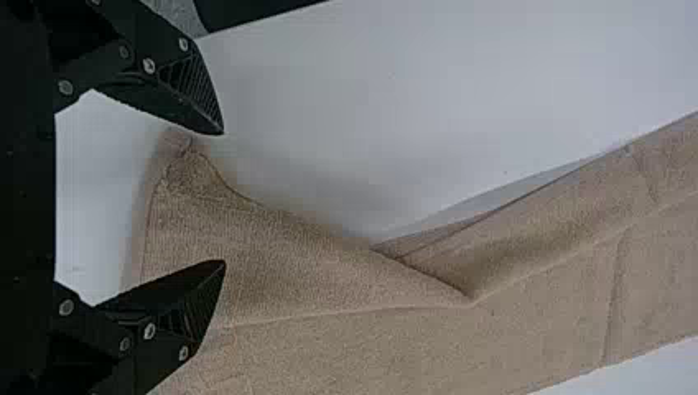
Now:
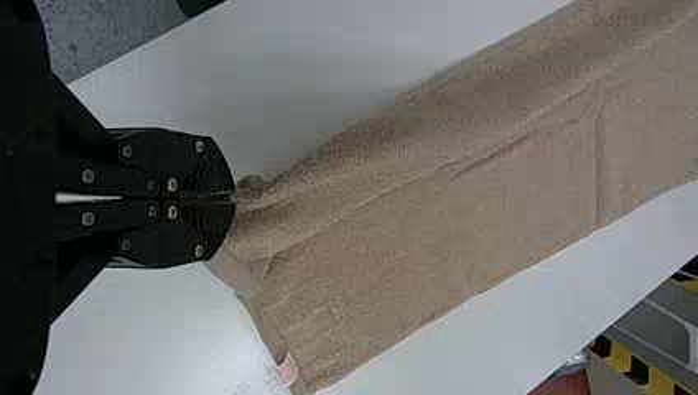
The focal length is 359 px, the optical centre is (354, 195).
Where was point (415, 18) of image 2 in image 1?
[419, 97]
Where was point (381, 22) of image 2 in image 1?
[376, 94]
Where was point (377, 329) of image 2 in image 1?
out of view
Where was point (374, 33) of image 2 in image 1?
[366, 106]
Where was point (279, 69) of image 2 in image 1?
[243, 128]
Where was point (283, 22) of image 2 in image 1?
[258, 76]
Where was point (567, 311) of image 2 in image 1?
out of view
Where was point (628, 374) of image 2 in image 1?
out of view
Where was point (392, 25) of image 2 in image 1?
[390, 100]
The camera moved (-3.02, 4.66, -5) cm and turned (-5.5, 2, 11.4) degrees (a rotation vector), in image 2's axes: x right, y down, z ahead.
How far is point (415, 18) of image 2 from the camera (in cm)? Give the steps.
Same point in image 1: (419, 97)
Lens distortion: small
With the camera's turn undone = (419, 97) rotated by (5.5, -2, -11.4) degrees = (383, 50)
Parallax in x = 383 − 415 = -32 px
Pixels from centre = 383 − 354 = 29 px
Depth = (focal length × move right − pixels from centre × move ahead) ÷ parallax = (359 × (-3.02) − 29 × (-5)) ÷ (-32) = (-1084.18 − (-145)) ÷ (-32) = -939.18 ÷ (-32) = 29.3 cm
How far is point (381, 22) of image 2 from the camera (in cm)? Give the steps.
Same point in image 1: (376, 94)
Lens distortion: small
With the camera's turn undone = (376, 94) rotated by (5.5, -2, -11.4) degrees = (339, 55)
Parallax in x = 339 − 381 = -42 px
Pixels from centre = 339 − 354 = -15 px
Depth = (focal length × move right − pixels from centre × move ahead) ÷ parallax = (359 × (-3.02) − (-15) × (-5)) ÷ (-42) = (-1084.18 − 75) ÷ (-42) = -1159.18 ÷ (-42) = 27.6 cm
